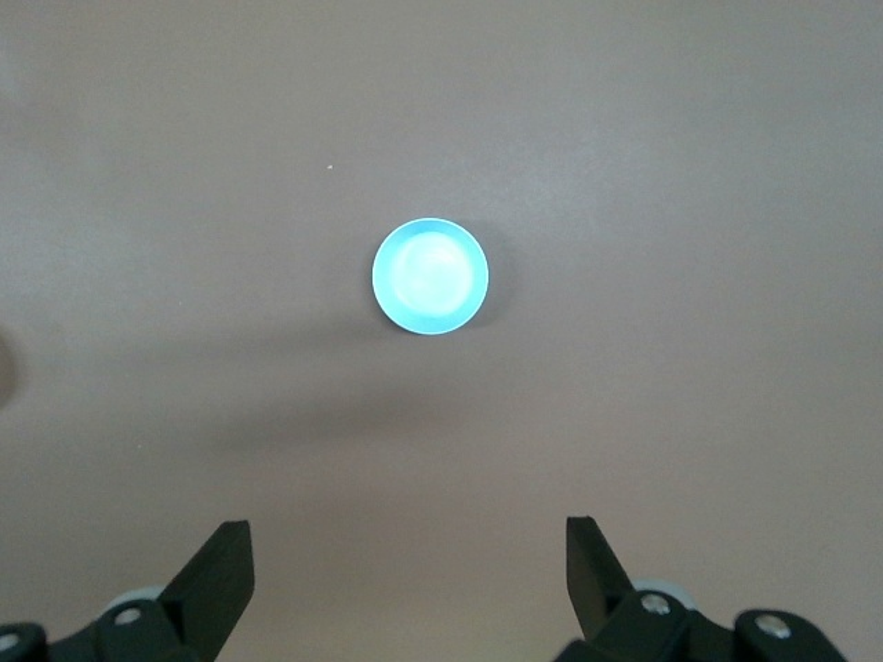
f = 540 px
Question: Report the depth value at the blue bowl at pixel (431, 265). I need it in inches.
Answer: Roughly 23.1 inches.

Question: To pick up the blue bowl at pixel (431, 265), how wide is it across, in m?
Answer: Around 0.123 meters, I'd say.

